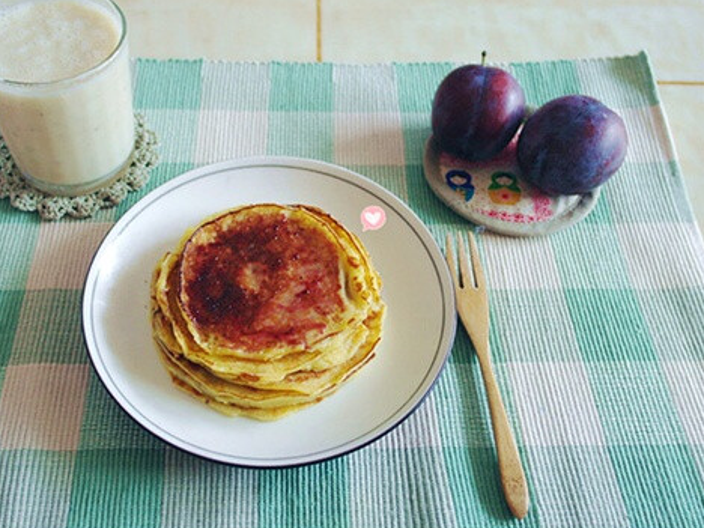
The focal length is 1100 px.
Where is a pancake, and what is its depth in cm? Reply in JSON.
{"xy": [265, 309], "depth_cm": 54.4}
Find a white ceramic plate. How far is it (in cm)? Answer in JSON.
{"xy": [318, 421], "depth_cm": 54.0}
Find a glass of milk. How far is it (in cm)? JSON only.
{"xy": [56, 83], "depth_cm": 58.8}
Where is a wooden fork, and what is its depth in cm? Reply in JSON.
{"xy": [480, 339], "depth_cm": 58.6}
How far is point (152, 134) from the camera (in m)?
0.688
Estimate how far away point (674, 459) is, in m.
0.556
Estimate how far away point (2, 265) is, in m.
0.626
